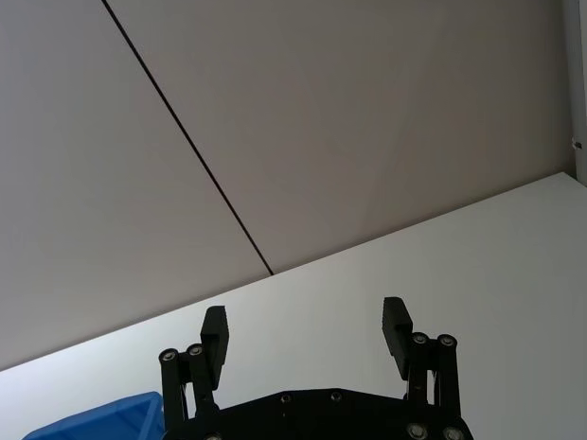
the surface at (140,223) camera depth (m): 0.54
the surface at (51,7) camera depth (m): 0.40
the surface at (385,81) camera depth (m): 0.43
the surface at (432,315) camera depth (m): 0.39
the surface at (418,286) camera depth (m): 0.43
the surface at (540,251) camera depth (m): 0.40
